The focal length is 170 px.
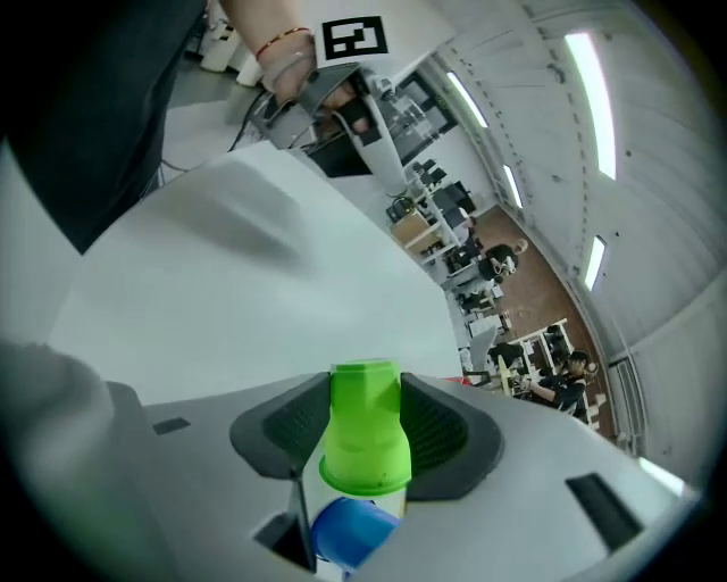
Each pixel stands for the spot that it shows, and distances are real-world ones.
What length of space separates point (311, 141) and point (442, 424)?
0.799 feet

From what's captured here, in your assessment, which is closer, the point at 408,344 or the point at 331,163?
the point at 331,163

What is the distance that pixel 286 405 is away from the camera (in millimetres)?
63

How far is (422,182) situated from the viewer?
3304 mm

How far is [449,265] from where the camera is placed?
4776 mm

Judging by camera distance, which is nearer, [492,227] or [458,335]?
[458,335]

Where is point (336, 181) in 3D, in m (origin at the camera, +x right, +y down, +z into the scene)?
(-0.377, -1.526, 2.158)

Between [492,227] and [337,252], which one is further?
[492,227]

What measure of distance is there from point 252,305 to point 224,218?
0.094 m

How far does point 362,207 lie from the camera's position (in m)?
2.341

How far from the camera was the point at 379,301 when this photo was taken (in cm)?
26.0

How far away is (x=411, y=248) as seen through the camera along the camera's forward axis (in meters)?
2.812

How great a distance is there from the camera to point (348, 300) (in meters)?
0.211

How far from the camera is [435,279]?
3.274 meters

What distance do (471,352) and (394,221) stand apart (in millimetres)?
2485

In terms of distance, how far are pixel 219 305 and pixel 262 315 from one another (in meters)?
0.035

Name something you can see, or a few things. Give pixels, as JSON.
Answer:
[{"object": "blue plastic cup", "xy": [348, 532]}, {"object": "green plastic cup", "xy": [367, 427]}]

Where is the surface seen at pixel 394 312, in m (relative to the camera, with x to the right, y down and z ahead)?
(0.050, 0.035, 0.276)
